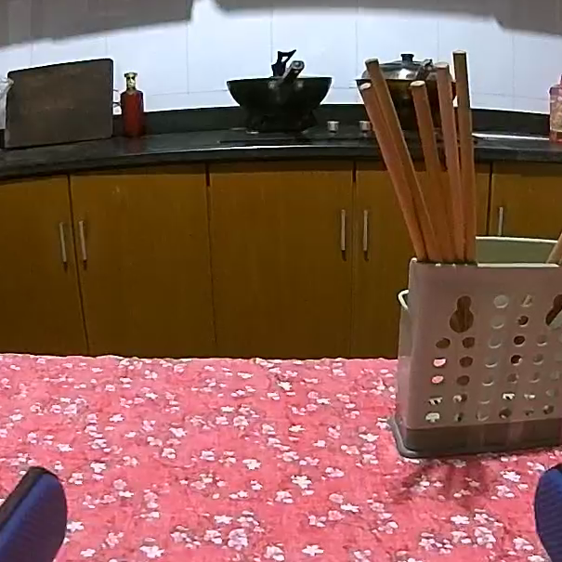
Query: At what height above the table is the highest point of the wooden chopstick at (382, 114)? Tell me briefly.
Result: It reaches 24.6 cm.
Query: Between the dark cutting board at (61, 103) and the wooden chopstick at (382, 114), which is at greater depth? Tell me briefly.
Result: My answer is the dark cutting board.
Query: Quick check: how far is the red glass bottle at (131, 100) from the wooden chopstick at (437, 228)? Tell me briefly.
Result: Roughly 177.5 cm.
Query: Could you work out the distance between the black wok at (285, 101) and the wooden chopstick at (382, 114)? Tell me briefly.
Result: They're about 137.9 cm apart.
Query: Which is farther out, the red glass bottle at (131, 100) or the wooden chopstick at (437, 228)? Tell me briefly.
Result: The red glass bottle is further away.
